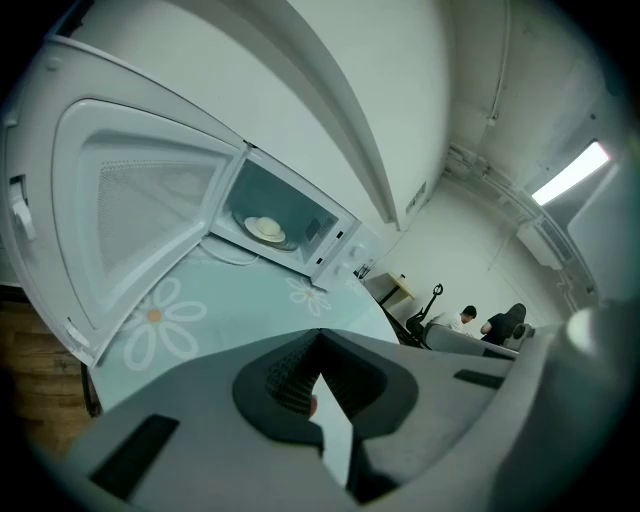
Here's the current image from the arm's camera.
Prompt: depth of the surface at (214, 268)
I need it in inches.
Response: Maybe 11.6 in.

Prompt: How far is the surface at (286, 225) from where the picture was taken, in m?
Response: I'd say 0.613 m.

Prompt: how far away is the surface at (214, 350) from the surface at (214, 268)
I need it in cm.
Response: approx 18.3 cm

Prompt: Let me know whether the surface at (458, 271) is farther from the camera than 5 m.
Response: no

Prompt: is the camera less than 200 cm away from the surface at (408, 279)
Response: no

